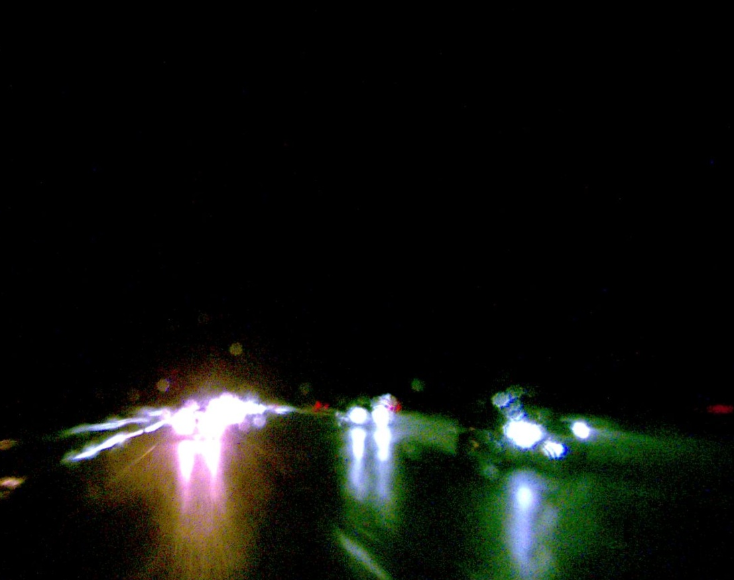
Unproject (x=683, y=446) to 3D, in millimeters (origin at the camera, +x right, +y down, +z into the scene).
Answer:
(8837, 4621, 19986)

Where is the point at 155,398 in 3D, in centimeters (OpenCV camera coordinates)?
(-2509, 1260, 7086)

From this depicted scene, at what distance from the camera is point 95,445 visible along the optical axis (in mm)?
22909

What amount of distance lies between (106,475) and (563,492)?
956 cm

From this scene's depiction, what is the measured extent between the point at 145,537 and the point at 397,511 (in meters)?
3.81

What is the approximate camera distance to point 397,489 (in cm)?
1120

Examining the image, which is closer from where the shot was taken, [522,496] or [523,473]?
[522,496]

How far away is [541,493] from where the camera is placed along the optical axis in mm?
10993

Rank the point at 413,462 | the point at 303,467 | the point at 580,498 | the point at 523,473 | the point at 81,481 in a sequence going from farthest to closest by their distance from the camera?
the point at 413,462
the point at 303,467
the point at 523,473
the point at 81,481
the point at 580,498

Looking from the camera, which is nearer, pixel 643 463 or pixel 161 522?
pixel 161 522

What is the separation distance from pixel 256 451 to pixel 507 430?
8.20 m

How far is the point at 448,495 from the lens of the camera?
34.9ft

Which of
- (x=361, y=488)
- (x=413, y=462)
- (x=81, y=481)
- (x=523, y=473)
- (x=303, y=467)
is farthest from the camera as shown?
(x=413, y=462)

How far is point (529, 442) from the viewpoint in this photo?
16254mm

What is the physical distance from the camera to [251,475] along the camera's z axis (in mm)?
13318

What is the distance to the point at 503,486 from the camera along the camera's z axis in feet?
38.4

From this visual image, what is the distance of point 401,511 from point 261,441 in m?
16.8

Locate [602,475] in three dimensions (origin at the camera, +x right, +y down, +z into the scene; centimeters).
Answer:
(463, 374, 1342)

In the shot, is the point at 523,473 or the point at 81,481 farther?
the point at 523,473

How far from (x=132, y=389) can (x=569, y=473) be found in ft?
203

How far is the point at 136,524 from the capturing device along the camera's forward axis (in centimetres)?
772

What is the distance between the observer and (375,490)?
11.1 metres

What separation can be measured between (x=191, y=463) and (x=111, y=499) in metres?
6.29
